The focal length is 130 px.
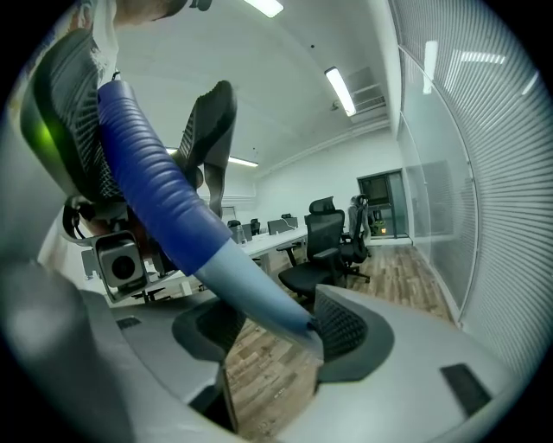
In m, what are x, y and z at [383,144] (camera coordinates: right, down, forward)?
(2.589, -1.949, 2.469)

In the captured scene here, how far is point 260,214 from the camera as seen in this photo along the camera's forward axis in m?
5.562

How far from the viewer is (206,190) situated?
405.9cm

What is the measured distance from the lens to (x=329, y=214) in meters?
1.327

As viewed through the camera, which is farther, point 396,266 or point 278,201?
point 278,201

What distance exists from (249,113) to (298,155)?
1905 mm

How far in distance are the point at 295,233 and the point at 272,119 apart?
2.883 metres

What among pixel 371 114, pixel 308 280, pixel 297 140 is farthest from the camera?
pixel 297 140

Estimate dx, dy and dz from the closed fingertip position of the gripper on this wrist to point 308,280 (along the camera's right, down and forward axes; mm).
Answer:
(265, 457, 977)

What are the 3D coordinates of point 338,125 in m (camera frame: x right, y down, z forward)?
(1.589, -2.628, 2.890)

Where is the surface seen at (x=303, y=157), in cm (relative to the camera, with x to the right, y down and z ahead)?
(77.8, -209.3, 392.1)

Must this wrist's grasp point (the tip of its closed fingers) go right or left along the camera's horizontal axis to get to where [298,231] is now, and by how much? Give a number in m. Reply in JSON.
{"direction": "right", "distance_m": 0.340}

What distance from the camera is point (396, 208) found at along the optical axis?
9.098ft

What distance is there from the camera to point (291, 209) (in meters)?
4.515

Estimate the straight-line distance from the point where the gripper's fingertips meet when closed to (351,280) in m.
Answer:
2.088

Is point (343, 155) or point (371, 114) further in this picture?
point (343, 155)

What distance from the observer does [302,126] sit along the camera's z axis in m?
3.138

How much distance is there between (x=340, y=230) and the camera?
1191 mm

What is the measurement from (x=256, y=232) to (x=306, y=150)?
336.3cm

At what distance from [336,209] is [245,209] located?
4.683 meters

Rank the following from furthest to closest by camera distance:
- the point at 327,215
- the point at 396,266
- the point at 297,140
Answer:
the point at 297,140
the point at 396,266
the point at 327,215

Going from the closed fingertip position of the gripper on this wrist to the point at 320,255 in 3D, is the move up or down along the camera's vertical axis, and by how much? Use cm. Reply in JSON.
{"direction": "down", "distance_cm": 19.0}

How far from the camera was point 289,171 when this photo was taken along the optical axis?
4317mm

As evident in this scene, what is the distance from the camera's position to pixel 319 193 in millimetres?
3815

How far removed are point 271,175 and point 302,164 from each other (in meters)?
1.350

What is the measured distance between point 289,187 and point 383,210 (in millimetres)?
3007

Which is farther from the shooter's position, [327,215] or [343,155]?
[343,155]
